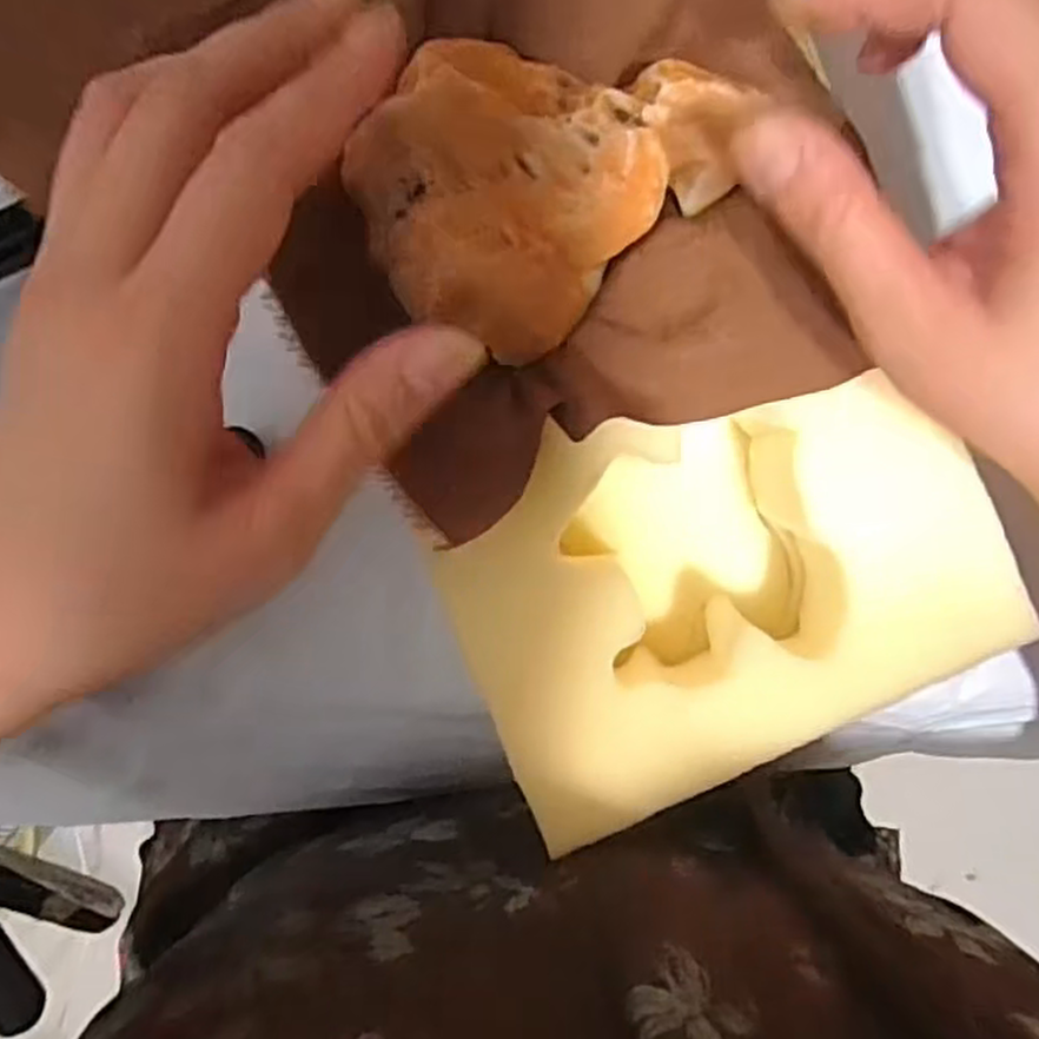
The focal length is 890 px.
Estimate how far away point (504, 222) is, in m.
0.219
